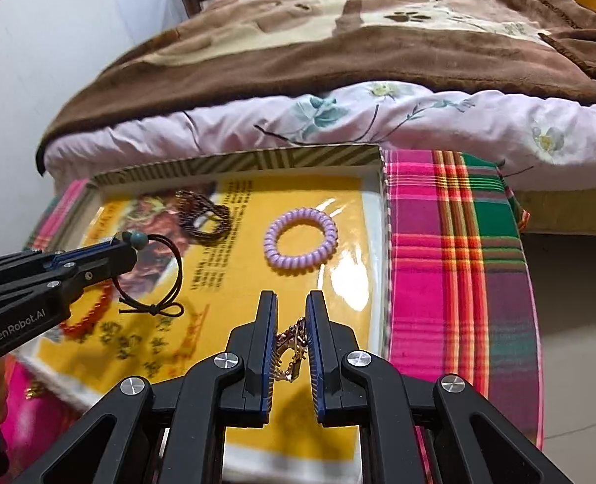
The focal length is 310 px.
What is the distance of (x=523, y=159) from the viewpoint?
0.345 m

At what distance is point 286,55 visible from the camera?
56.0cm

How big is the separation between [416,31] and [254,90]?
445 millimetres

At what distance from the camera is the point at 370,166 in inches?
9.27

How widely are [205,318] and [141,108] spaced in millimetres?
543

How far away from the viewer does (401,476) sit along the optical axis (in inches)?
1.63

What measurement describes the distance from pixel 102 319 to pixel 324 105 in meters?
0.397

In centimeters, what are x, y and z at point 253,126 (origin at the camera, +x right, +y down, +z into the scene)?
(-6.9, -17.9, 44.6)

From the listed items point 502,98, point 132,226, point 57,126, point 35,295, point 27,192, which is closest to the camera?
point 35,295

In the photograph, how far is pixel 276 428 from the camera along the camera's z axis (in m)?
0.152

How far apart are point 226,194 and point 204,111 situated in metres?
0.304

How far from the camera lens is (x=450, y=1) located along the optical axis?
29.44 inches

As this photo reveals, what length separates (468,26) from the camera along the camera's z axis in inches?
22.59

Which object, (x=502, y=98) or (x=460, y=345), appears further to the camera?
(x=502, y=98)

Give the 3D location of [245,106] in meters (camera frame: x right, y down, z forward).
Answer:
(-0.086, -0.224, 0.463)

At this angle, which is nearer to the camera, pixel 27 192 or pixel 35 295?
pixel 35 295

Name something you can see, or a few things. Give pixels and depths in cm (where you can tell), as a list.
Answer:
- plaid cloth (454, 249): 19.6 cm
- floor (588, 338)
- gold chain bracelet (293, 350)

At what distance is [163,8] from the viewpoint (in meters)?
1.563
